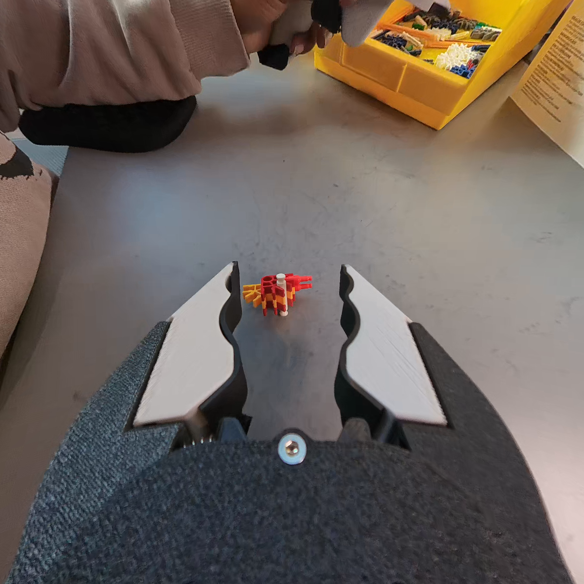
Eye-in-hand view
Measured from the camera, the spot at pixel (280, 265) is 20.1cm away.
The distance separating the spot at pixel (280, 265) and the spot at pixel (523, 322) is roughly 18.7cm.
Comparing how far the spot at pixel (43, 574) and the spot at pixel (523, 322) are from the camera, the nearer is the spot at pixel (43, 574).
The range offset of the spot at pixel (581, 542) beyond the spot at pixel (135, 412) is 6.8cm.
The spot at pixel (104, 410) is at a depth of 6.3cm.
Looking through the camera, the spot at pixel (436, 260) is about 20.4cm away.
